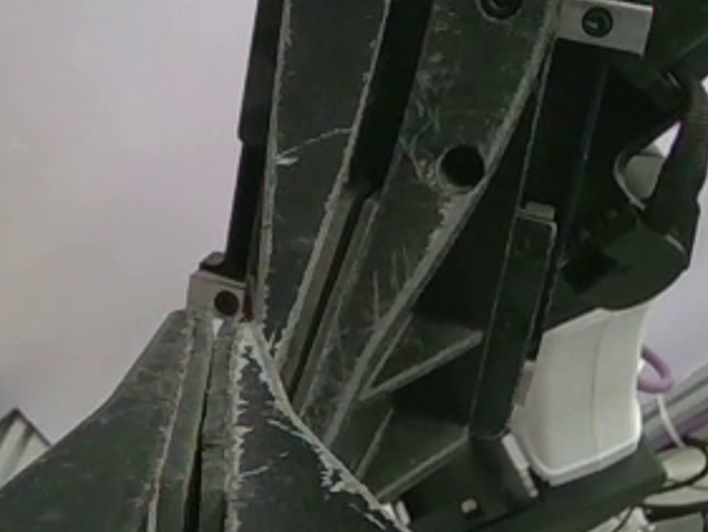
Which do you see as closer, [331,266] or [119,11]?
[331,266]

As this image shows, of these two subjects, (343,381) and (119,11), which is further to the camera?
(119,11)

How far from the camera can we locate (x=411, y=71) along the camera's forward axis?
206 mm

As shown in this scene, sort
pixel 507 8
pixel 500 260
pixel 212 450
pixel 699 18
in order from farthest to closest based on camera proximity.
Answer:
pixel 699 18 → pixel 500 260 → pixel 507 8 → pixel 212 450

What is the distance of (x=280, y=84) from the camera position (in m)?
0.205

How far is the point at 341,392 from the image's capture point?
17.8cm

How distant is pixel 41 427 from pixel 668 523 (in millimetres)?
497

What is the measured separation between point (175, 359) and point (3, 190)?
2.371ft

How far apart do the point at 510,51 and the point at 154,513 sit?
0.135 m

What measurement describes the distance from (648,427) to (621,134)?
536 millimetres

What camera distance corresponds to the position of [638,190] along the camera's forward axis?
34.0cm

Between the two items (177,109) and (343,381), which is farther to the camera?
(177,109)

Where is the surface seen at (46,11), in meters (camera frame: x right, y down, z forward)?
(-0.219, -0.180, 0.742)

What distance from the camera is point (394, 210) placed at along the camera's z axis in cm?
19.3

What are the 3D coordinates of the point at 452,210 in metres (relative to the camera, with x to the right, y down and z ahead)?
(0.017, -0.010, 0.194)

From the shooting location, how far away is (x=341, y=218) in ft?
0.642

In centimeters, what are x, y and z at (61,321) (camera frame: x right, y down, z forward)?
(-23.2, 4.3, 84.8)

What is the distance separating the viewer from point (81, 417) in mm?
885

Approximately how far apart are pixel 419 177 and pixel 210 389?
0.295ft

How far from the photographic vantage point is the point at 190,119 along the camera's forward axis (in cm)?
77.3

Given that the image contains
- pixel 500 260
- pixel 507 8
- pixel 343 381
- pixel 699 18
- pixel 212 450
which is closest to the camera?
pixel 212 450

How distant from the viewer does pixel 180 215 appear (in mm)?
806

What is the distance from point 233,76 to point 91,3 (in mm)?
112
